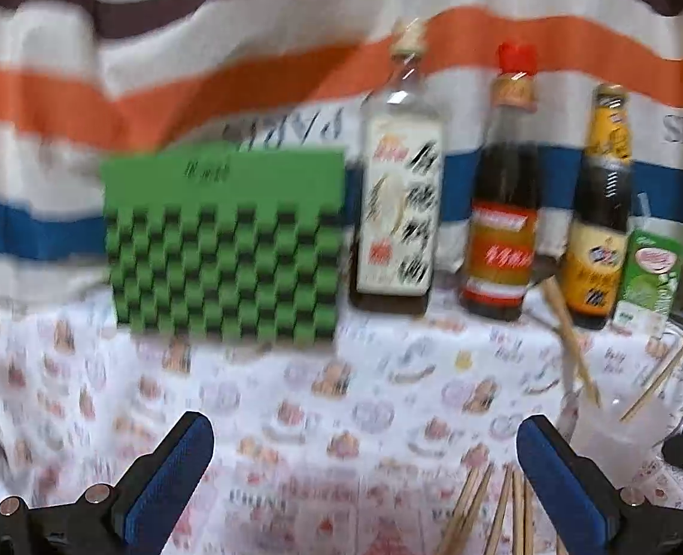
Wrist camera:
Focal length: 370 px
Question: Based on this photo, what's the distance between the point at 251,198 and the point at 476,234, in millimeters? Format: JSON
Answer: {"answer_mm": 190}

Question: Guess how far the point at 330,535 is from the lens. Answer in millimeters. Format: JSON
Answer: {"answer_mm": 232}

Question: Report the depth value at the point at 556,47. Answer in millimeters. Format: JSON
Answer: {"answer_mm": 259}

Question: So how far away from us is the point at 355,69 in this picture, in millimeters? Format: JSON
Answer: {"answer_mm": 328}

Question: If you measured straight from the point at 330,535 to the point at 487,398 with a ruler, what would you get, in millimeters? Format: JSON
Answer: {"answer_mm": 178}

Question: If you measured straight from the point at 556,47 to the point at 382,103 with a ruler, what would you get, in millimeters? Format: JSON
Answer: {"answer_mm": 195}

